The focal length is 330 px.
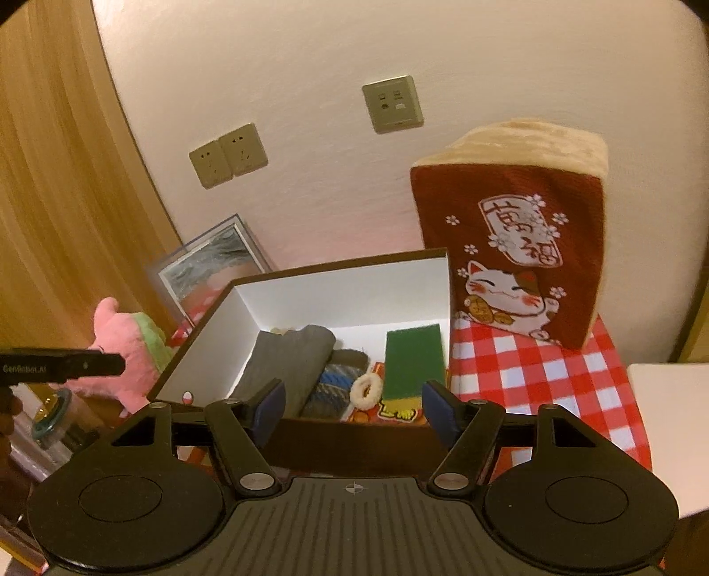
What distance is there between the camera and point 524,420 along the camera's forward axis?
8.2 cm

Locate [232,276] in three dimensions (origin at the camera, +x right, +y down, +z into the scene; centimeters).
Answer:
(-24.3, -6.0, 63.8)

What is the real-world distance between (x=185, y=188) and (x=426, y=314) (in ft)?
1.905

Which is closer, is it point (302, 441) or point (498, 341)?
point (302, 441)

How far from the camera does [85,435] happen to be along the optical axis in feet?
1.074

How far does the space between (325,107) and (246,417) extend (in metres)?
0.552

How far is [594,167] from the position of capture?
0.228 meters

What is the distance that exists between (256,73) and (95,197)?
15.65 inches

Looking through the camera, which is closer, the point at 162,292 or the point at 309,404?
the point at 309,404

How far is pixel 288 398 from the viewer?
401mm

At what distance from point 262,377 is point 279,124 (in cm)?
43.9

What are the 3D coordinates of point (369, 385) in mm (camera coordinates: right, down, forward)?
(20, 96, 398)

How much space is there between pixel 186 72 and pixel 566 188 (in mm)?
676

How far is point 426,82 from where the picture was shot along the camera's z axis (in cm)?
43.8

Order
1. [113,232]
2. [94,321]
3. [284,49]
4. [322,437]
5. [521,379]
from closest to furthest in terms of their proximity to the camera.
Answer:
[322,437], [521,379], [284,49], [94,321], [113,232]

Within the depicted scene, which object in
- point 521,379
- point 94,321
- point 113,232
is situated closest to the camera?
point 521,379

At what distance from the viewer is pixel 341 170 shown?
22.26 inches

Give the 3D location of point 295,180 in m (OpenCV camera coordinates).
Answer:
(-0.110, -0.240, 0.595)

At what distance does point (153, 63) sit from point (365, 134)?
49.7cm

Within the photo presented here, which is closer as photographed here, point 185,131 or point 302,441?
point 302,441

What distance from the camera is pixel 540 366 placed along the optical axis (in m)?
0.349

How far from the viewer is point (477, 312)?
0.424 m

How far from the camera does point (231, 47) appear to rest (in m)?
0.439
